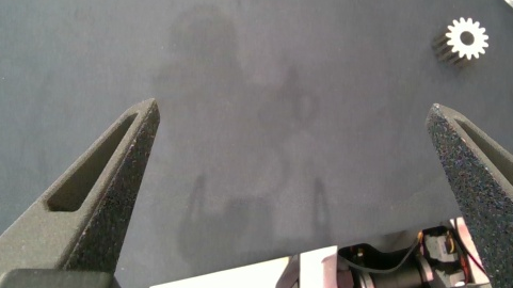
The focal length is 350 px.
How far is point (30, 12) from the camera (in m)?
0.33
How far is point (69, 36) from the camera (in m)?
0.33
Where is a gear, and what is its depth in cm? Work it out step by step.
Pixel: (460, 46)
Endpoints: (448, 28), (472, 57)
Apparent span = sqrt((472 - 448)^2 + (57 - 28)^2) = 38 px
True span: about 3.6 cm
Distance = focal length * true span / apparent span = 350 * 3.6 / 38 = 33.2 cm
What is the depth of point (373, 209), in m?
0.32
